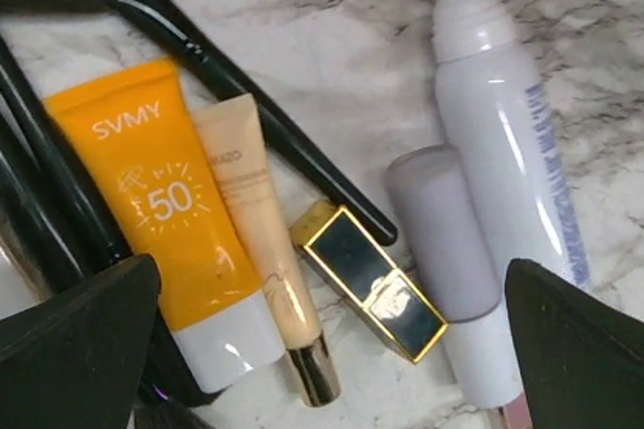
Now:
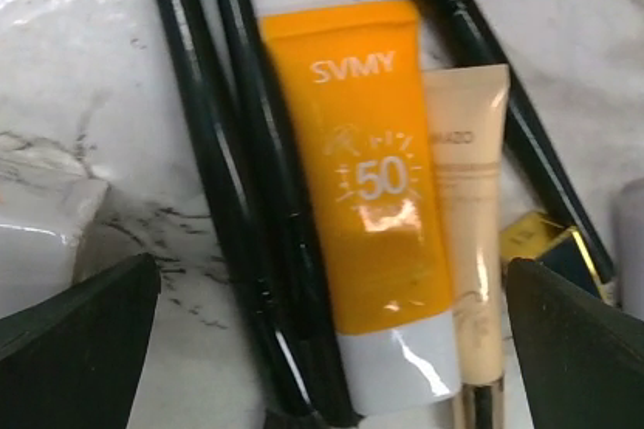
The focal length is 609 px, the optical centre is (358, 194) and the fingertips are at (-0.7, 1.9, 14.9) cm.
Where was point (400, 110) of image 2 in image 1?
[175, 145]
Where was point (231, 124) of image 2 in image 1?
[37, 185]
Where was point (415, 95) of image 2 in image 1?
[188, 131]
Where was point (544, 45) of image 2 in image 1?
[293, 68]
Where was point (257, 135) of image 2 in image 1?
[63, 189]
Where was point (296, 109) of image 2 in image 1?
[90, 162]
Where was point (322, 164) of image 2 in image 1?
[121, 201]
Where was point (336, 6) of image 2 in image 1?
[107, 76]
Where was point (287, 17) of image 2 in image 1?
[66, 93]
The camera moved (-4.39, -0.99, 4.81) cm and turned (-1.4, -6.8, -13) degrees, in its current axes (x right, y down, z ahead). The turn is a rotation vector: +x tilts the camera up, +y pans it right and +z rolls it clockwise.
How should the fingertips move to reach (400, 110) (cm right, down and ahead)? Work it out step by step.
Match in image 1: (175, 145)
Lens distortion: small
Without the rotation = (175, 145) rotated by (1.4, 6.8, 13) degrees = (267, 101)
Shift in x = 267 - 400 = -133 px
Pixels from centre = 267 - 358 = -91 px
Depth = (focal length × move right - pixels from centre × move ahead) / shift = (609 × (-4.39) - (-91) × 4.81) / (-133) = (-2673.51 - (-437.71)) / (-133) = -2235.8 / (-133) = 16.8 cm
Right of the camera = (x - centre x) × depth / focal length = (400 - 358) × 16.8 / 609 = 1.2 cm
Down from the camera = (y - centre y) × depth / focal length = (110 - 194) × 16.8 / 609 = -2.3 cm
Offset = (right, down, depth) - fingertips = (1.2, -2.3, 16.8) - (-0.7, 1.9, 14.9) = (1.9, -4.2, 1.9) cm
Is that point where the fingertips would close? no
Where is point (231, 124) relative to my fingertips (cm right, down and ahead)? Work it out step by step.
Match in image 1: (37, 185)
Lens distortion: small
Without the rotation = (37, 185) rotated by (1.4, 6.8, 13) degrees = (134, 111)
Shift in x = 134 - 231 = -97 px
Pixels from centre = 134 - 358 = -224 px
Depth = (focal length × move right - pixels from centre × move ahead) / shift = (609 × (-4.39) - (-224) × 4.81) / (-97) = (-2673.51 - (-1077.44)) / (-97) = -1596.07 / (-97) = 16.5 cm
Right of the camera = (x - centre x) × depth / focal length = (231 - 358) × 16.5 / 609 = -3.4 cm
Down from the camera = (y - centre y) × depth / focal length = (124 - 194) × 16.5 / 609 = -1.9 cm
Offset = (right, down, depth) - fingertips = (-3.4, -1.9, 16.5) - (-0.7, 1.9, 14.9) = (-2.7, -3.8, 1.6) cm
Is that point where the fingertips would close? no
